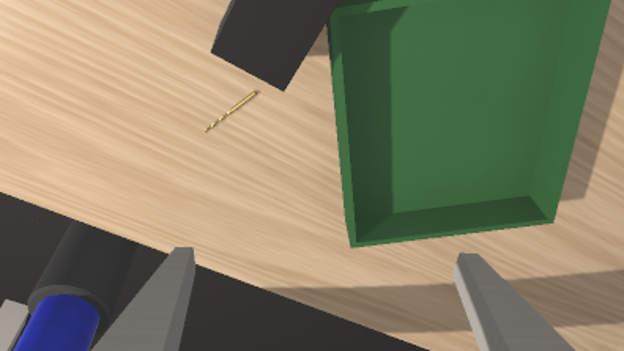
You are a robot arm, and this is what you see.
Query: Depth estimate for the tray located at (464, 95), please. I need it in centimetres.
Result: 38.3
Query: Please estimate how far point (150, 181) lies from the box located at (278, 8). I need it in centimetres.
Result: 21.8
Query: Identify the one closer to the camera: point (150, 181) or the box located at (278, 8).
Result: box located at (278, 8)
Query: Which is further off, point (193, 342) or point (26, 87)?
Result: point (193, 342)
Query: Camera distance of point (133, 155) in centimetres?
Result: 39.3
